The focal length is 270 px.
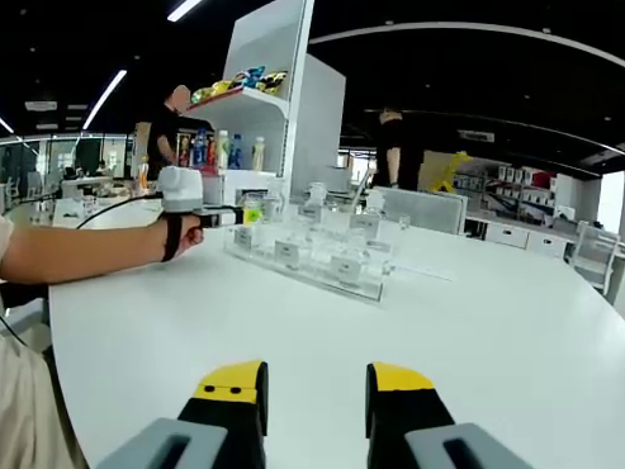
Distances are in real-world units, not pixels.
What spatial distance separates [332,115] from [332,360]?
380.5cm

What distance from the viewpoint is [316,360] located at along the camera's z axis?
0.240 m

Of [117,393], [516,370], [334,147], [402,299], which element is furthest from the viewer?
[334,147]

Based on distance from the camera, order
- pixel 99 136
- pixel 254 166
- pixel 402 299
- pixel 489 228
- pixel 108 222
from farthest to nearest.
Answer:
pixel 99 136
pixel 489 228
pixel 254 166
pixel 108 222
pixel 402 299

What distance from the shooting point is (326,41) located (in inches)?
112.56

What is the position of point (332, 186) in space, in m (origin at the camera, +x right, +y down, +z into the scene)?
(0.223, -0.526, 2.919)

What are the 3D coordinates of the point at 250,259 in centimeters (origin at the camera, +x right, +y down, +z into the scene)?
(-11.7, 4.7, 49.5)

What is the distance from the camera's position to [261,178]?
119.8cm

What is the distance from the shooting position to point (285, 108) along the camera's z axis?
1209 millimetres

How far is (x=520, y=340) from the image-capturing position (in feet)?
0.848

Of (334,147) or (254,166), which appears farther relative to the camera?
(334,147)

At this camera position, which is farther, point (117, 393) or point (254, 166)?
point (254, 166)

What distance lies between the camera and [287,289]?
39.7 cm

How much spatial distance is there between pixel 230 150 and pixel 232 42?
93.2 centimetres

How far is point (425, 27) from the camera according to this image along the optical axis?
1.991 m

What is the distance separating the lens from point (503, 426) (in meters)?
0.134

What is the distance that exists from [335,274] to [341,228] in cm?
8.1

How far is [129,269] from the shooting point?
1.251 feet

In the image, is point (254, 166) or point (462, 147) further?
point (462, 147)

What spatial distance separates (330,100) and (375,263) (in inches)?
143.31

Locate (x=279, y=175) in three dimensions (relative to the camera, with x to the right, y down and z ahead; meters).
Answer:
(-0.163, -0.292, 1.295)

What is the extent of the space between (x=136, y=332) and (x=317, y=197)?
0.369m

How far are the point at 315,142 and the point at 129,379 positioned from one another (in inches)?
137.85
